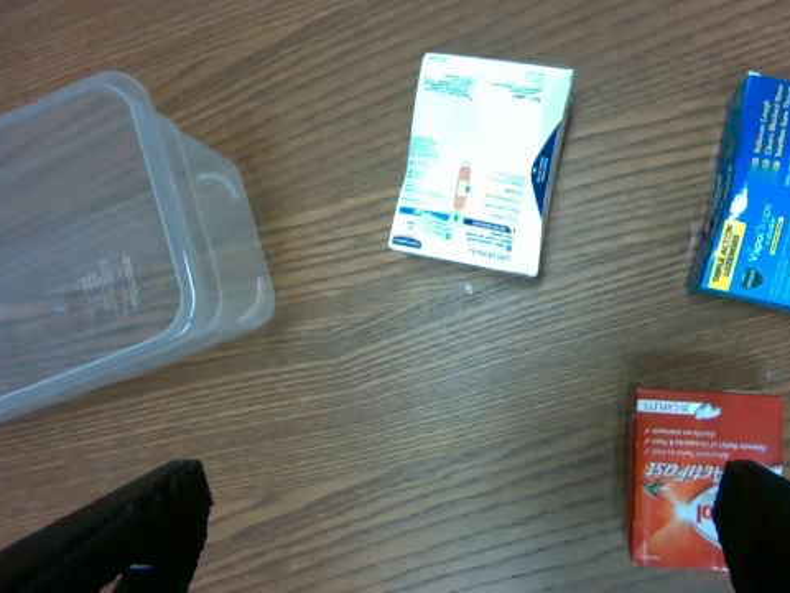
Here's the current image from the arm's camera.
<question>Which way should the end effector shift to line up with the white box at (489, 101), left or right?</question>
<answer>That's right.</answer>
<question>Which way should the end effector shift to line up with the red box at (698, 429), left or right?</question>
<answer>That's right.</answer>
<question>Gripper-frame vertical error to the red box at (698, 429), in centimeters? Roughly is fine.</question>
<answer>The TCP, moving up or down in gripper coordinates to center on the red box at (698, 429), needs to go 10 cm down.</answer>
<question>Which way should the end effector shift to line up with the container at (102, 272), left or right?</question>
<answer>That's left.</answer>
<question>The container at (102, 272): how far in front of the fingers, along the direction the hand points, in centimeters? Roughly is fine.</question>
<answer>Approx. 26 cm.</answer>
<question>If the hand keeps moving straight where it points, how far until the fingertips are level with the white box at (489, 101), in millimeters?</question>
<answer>226 mm from the fingertips.</answer>
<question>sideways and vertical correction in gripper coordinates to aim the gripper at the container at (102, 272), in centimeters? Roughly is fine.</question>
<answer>The gripper should go 24 cm to the left and 6 cm down.</answer>
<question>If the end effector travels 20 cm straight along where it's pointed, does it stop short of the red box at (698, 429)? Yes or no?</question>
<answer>no</answer>
